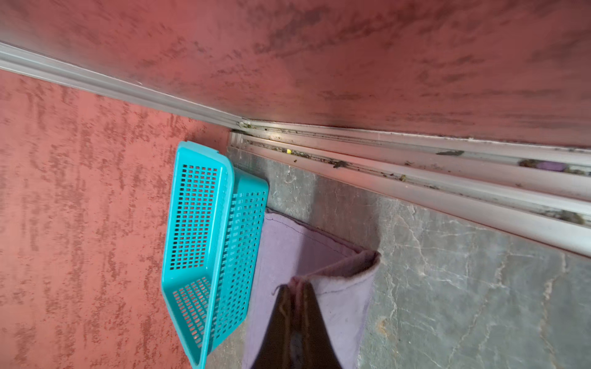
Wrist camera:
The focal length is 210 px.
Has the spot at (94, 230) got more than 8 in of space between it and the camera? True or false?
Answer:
True
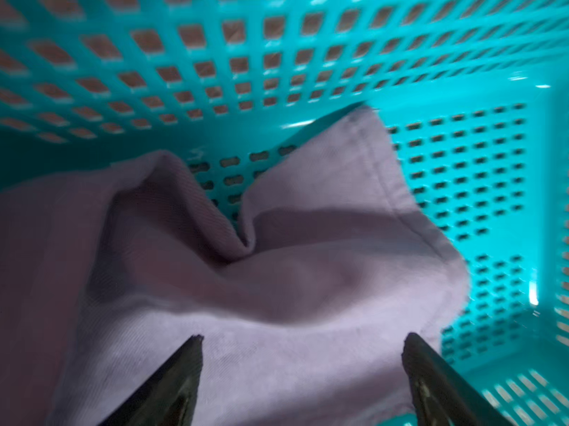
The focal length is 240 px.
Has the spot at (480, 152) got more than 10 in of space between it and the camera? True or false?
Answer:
False
